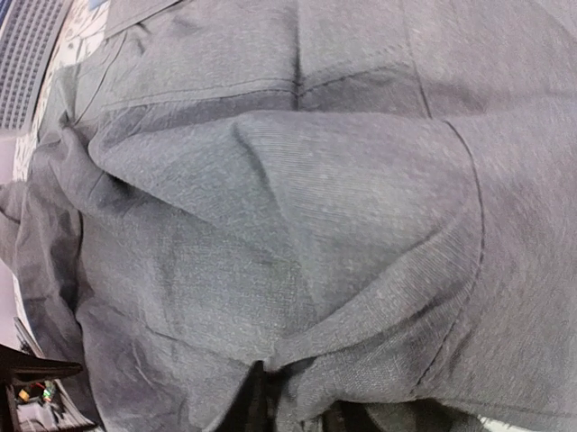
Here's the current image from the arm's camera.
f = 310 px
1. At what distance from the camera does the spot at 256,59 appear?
Approx. 5.7 in.
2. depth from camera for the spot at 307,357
Approx. 3.5 in.
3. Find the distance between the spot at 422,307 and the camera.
Approx. 3.2 in.
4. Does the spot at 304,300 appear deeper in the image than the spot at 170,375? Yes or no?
No.
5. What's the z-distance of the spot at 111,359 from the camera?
Approx. 7.1 in.
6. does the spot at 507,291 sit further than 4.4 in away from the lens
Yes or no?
No.
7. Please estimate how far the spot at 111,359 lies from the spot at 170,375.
Approx. 2.2 in.
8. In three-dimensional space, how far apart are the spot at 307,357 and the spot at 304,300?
Approx. 1.8 in.
